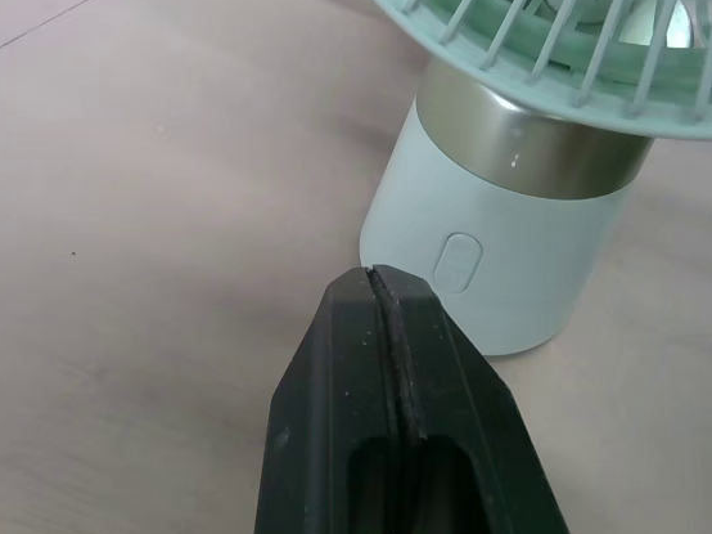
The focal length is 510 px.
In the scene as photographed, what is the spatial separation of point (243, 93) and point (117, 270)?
0.352 ft

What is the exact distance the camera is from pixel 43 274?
157mm

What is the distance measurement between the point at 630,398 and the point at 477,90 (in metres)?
0.108

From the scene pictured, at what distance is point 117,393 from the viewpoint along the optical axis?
0.451 ft

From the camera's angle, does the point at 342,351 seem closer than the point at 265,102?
Yes

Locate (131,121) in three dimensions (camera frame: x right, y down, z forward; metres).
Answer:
(-0.094, -0.061, 0.206)

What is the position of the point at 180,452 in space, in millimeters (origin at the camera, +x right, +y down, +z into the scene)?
(-45, 48, 130)

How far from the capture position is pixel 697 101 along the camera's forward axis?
3.36 inches

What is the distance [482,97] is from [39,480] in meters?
0.141

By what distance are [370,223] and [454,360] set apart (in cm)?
10.7

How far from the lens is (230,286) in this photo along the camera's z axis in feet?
0.535

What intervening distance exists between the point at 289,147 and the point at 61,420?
129mm

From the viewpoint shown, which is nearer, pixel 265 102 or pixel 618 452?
pixel 618 452

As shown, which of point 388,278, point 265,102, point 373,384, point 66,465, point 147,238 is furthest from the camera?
point 265,102

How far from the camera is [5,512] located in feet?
0.383

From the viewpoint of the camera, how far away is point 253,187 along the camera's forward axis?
19.2 cm

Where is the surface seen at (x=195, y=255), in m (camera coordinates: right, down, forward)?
(-0.054, -0.004, 0.169)

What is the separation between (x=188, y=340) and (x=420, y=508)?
4.15 inches

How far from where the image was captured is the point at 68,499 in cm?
12.0

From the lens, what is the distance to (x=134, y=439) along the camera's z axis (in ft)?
0.428

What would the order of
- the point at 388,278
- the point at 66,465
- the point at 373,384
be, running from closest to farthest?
the point at 373,384 → the point at 388,278 → the point at 66,465

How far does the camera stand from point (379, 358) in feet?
0.215

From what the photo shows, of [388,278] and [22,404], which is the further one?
[22,404]
